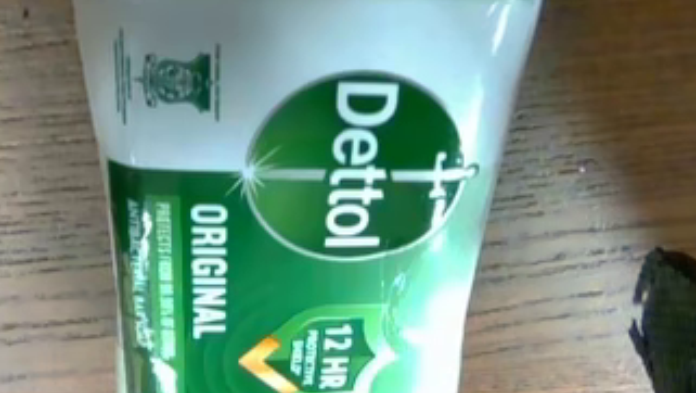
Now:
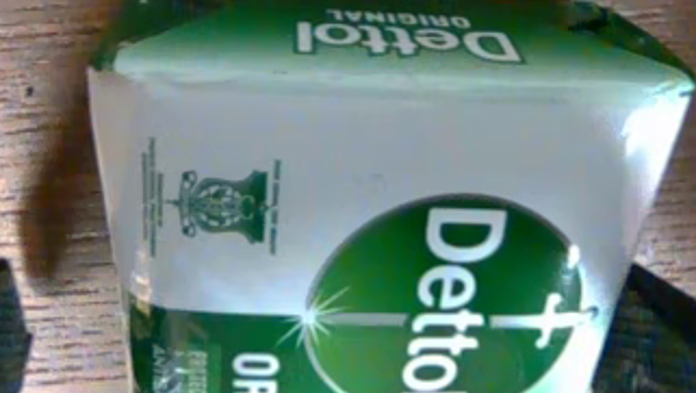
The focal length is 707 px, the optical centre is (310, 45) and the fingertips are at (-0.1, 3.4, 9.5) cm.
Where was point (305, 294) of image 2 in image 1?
[244, 154]
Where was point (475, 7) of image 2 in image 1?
out of view
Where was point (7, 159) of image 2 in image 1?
[8, 73]
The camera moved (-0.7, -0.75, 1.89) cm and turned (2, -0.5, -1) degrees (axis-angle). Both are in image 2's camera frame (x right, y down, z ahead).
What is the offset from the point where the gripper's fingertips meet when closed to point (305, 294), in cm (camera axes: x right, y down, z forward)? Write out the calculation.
In image 1: (244, 154)
Lens distortion: small
With the camera's turn undone = (244, 154) rotated by (-2, 0.5, 1) degrees = (248, 178)
Disparity in y = 178 - 294 = -116 px
Pixels from centre = 178 - 45 = 133 px
Depth = (focal length · move down - pixels from centre · move ahead) / disparity = (707 · (-0.75) - 133 · 1.89) / (-116) = (-530.25 - 251.37) / (-116) = -781.62 / (-116) = 6.7 cm
Right of the camera = (x - centre x) · depth / focal length = (305 - 310) · 6.7 / 707 = 0.0 cm
Down from the camera = (y - centre y) · depth / focal length = (294 - 45) · 6.7 / 707 = 2.4 cm
From the fingertips = (right, down, depth) - fingertips = (0.0, 2.4, 6.7) - (-0.1, 3.4, 9.5) = (0.1, -1.0, -2.8) cm
Is that point where the fingertips would close? no
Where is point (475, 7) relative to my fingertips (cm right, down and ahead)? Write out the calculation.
In image 1: out of view, so can't triangulate
Depth by eye ≈ 7.6 cm
Right of the camera = (x - centre x) · depth / focal length = (475 - 310) · 7.6 / 707 = 1.8 cm
Down from the camera = (y - centre y) · depth / focal length = (7 - 45) · 7.6 / 707 = -0.4 cm
From the fingertips = (right, down, depth) - fingertips = (1.8, -0.4, 7.6) - (-0.1, 3.4, 9.5) = (1.9, -3.8, -1.9) cm
Is that point where the fingertips would close? no
